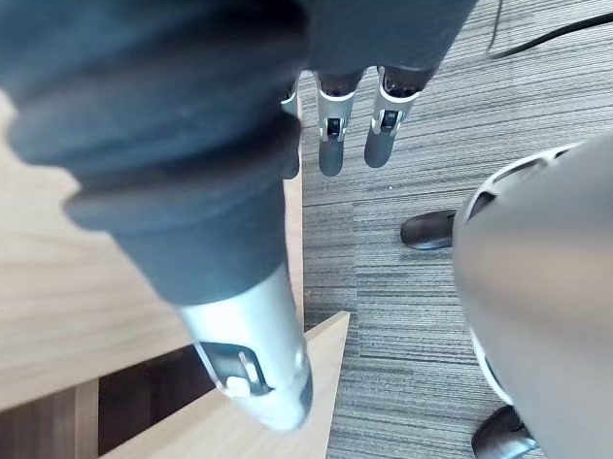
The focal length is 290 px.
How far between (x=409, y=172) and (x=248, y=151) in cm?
60.2

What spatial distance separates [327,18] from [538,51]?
701mm

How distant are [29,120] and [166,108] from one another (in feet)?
0.062

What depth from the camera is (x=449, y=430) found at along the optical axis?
52.9 cm

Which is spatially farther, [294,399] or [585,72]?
[585,72]

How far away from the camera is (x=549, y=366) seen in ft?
0.426

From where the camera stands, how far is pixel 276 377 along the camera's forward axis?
6.7cm

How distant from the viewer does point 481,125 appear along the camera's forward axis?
568 millimetres

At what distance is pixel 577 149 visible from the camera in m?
0.173

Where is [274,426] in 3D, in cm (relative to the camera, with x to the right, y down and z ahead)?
(-0.9, 5.5, 7.9)

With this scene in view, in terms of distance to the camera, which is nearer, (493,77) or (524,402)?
(524,402)

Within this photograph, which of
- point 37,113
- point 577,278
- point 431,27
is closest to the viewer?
point 37,113

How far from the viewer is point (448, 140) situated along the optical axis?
58.5 centimetres

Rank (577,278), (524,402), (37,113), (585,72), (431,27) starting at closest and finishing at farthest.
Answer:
(37,113), (431,27), (577,278), (524,402), (585,72)

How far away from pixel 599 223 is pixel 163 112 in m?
0.164

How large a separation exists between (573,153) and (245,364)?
0.211m

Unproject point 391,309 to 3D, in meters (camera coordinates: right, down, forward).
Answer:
(0.169, 0.160, 0.587)

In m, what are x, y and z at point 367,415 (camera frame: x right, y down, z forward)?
(0.122, 0.374, 0.576)

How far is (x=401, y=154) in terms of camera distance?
61.2 cm

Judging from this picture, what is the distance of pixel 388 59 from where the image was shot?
0.253 feet

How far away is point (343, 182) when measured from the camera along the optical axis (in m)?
0.647

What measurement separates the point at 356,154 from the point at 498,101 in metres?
0.274

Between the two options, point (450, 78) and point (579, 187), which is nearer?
point (579, 187)
